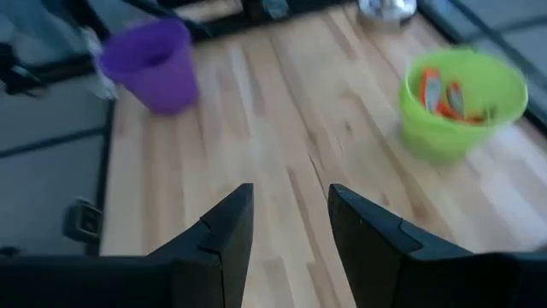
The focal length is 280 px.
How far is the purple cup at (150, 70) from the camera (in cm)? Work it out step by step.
Actual size ≈ 17.7 cm
Opposite edges: (137, 28), (165, 114)
Size in pixels = √((165 - 137)² + (114 - 28)²) = 90 px
Depth = focal length · actual size / size in pixels = 280 · 17.7 / 90 = 55.1 cm
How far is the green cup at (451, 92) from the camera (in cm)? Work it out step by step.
Actual size ≈ 14.6 cm
Opposite edges: (426, 55), (483, 139)
Size in pixels = √((483 - 426)² + (139 - 55)²) = 102 px
Depth = focal length · actual size / size in pixels = 280 · 14.6 / 102 = 40.1 cm
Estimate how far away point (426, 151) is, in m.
0.42
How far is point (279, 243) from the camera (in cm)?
40.3
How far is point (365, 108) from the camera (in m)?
0.52
